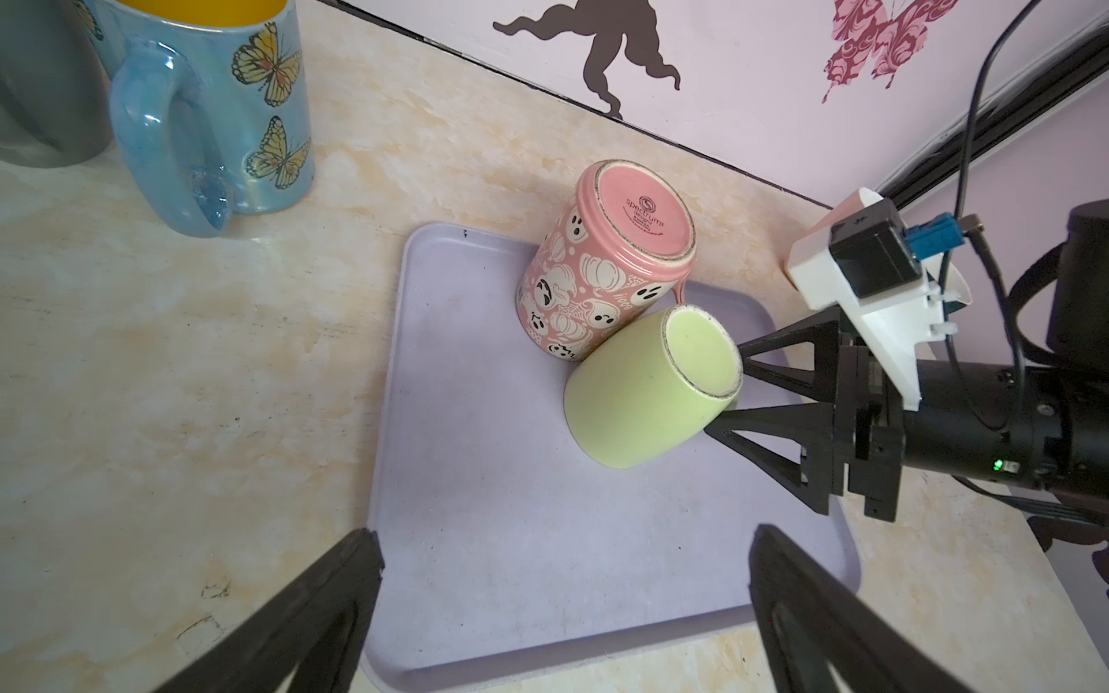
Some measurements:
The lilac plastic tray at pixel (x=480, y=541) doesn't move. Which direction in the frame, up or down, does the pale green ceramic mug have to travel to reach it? down
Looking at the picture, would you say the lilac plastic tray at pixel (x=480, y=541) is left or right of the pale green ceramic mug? left
